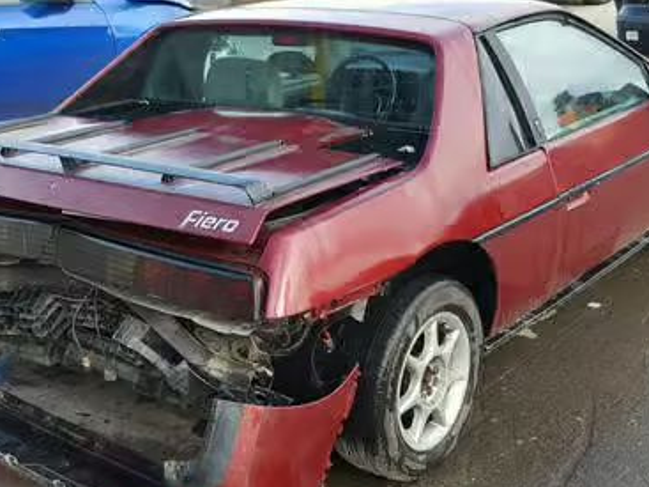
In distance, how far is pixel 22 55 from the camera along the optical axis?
7.08 m

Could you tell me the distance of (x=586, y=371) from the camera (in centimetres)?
441

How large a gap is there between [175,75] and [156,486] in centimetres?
192

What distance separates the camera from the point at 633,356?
4542mm

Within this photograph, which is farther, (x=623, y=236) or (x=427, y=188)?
(x=623, y=236)

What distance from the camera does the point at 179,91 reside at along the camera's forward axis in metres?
4.42

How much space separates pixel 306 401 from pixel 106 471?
0.61m

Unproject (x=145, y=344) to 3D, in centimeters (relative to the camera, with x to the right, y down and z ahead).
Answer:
(-52, 29, 318)

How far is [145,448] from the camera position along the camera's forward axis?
3.19m

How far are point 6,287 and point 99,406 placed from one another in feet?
1.67

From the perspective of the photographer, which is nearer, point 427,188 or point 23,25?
point 427,188

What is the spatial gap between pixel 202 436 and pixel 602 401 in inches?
67.2

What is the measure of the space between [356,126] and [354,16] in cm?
47

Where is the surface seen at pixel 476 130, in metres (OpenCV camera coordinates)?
(0.50, -0.37, 3.71)

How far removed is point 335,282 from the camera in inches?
119

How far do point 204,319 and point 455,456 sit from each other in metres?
1.24

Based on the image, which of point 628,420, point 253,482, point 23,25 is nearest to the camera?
point 253,482

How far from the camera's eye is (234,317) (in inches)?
114

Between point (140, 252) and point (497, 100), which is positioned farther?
point (497, 100)

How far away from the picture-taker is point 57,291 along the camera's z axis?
11.2 feet

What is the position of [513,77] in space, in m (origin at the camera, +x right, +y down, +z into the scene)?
(0.67, -0.59, 4.00)

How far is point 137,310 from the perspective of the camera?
321cm

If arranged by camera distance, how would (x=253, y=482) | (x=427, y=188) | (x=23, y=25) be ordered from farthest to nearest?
(x=23, y=25), (x=427, y=188), (x=253, y=482)
